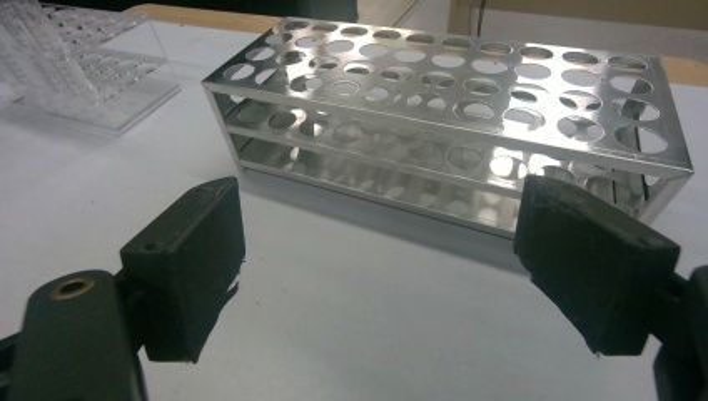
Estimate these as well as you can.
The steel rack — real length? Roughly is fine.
~241 millimeters
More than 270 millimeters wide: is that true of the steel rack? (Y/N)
N
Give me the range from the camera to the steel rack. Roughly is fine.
~169 millimeters
